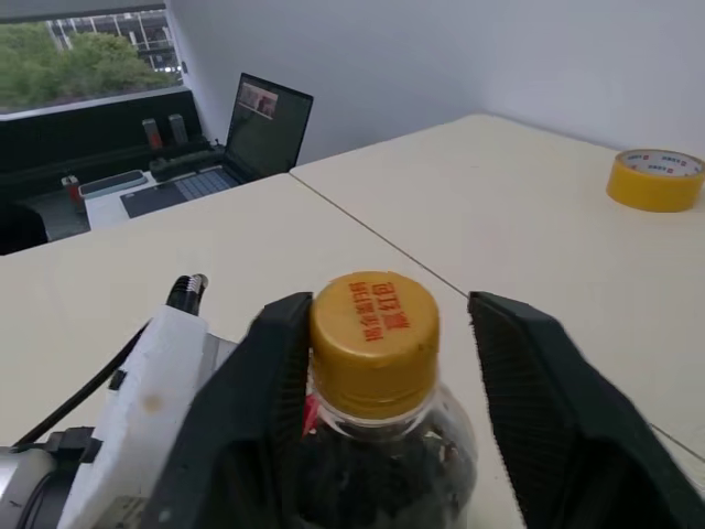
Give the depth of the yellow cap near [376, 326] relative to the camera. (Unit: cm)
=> That's 8.6 cm.
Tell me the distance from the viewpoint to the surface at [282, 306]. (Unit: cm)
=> Around 8.6 cm.
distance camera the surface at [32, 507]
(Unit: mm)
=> About 135 mm.
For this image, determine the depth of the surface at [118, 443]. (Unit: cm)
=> 10.8 cm.
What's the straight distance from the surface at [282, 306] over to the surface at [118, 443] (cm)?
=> The distance is about 6.2 cm.
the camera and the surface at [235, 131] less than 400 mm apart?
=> No.
